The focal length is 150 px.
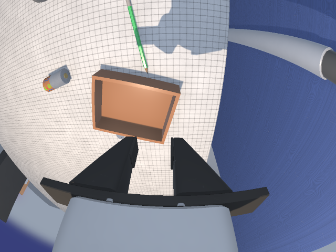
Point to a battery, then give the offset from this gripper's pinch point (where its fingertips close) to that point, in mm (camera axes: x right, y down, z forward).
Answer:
[56,80], offset (-205, -103, 105)

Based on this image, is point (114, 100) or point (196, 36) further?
point (114, 100)

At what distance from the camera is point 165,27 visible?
0.205 metres

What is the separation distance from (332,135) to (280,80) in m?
0.320

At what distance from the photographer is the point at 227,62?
1024mm

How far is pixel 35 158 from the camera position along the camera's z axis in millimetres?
431

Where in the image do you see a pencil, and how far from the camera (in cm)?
(136,34), 20.7 cm

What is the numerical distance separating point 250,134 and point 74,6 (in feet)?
2.960

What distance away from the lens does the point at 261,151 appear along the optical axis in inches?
24.63

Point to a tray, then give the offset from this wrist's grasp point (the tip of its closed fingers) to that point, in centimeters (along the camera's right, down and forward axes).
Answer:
(133, 105), offset (-6.0, -5.6, 17.7)

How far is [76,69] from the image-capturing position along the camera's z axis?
0.242 metres

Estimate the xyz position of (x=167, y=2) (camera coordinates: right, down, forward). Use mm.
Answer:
(-1, -199, 178)

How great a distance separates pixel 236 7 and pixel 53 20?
1032mm

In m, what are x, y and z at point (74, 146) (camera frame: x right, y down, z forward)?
(-0.275, 0.060, 0.372)

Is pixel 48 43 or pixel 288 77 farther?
pixel 288 77

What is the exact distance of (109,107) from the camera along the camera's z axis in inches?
11.56

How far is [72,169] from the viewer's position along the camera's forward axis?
446 millimetres

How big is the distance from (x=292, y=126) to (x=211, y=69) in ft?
1.412

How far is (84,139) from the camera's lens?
1.162 feet

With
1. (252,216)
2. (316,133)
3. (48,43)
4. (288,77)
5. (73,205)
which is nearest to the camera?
(73,205)
